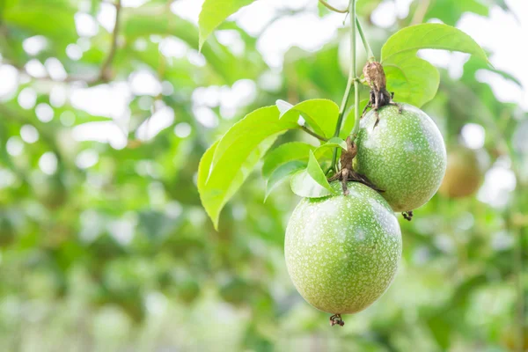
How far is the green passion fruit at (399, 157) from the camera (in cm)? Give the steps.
Edges: (401, 103), (401, 212)
Physical span: about 5.6 cm
Apparent span = 212 - 103 = 109 px
Focal length: about 1260 px
Distance = focal length * physical span / apparent span = 1260 * 5.6 / 109 = 64.7 cm
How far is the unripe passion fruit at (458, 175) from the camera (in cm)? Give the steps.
Edges: (461, 146), (461, 197)
Physical span: about 4.8 cm
Apparent span = 197 - 146 = 51 px
Distance = focal length * physical span / apparent span = 1260 * 4.8 / 51 = 118.6 cm
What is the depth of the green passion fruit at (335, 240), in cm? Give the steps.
Edges: (337, 181), (337, 313)
Physical span: about 6.5 cm
Apparent span = 313 - 181 = 132 px
Distance = focal length * physical span / apparent span = 1260 * 6.5 / 132 = 62.0 cm
